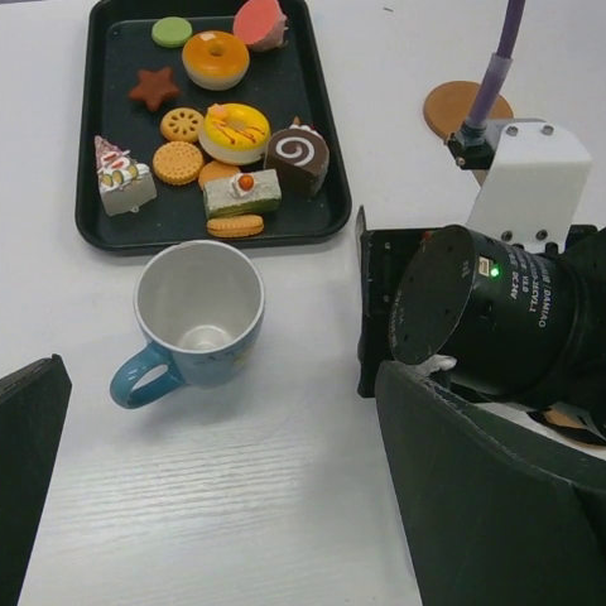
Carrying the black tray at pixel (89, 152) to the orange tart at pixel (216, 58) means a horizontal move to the right in the frame.
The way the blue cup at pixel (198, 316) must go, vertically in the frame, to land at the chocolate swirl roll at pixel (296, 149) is up.
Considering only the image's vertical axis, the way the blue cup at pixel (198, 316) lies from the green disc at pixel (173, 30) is down.
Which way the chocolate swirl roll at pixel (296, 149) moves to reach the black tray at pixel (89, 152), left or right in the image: left.
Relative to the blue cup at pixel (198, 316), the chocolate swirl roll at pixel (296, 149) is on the right in the image.
